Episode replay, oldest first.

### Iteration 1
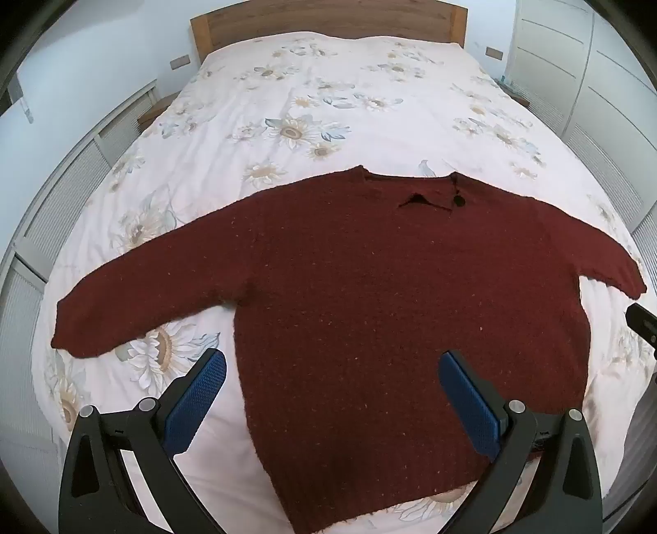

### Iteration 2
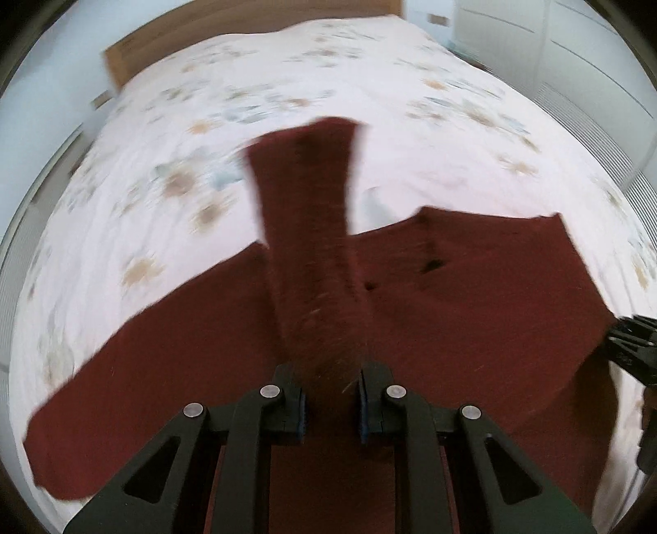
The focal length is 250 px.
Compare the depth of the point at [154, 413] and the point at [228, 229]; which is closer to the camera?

Should be the point at [154, 413].

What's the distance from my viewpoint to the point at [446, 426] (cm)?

Roughly 6.2 cm from the viewpoint.

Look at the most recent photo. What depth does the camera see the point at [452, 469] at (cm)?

It's 5.4 cm away.

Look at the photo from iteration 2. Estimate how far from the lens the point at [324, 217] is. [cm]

I'd estimate 13.6 cm.

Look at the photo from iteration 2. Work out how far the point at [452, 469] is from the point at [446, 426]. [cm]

The distance is about 1.6 cm.

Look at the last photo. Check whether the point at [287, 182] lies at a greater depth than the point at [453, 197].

No.

